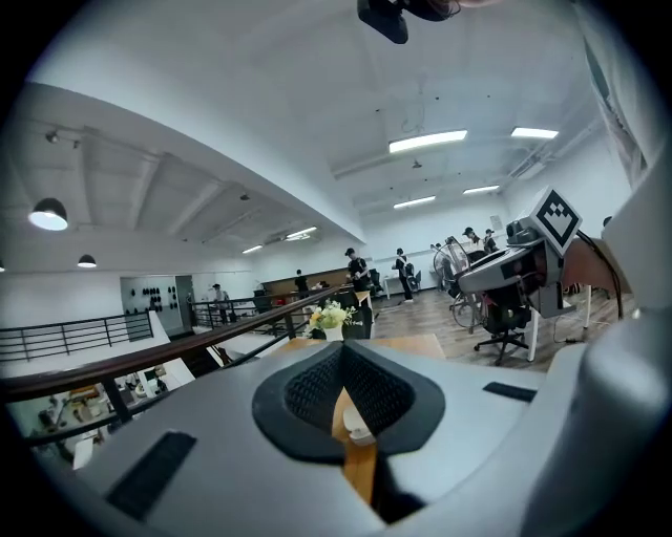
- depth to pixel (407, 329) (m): 2.77
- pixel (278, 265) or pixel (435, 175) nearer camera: pixel (435, 175)
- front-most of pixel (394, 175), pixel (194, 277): pixel (394, 175)
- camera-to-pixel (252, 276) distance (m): 6.18
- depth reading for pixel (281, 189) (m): 1.52
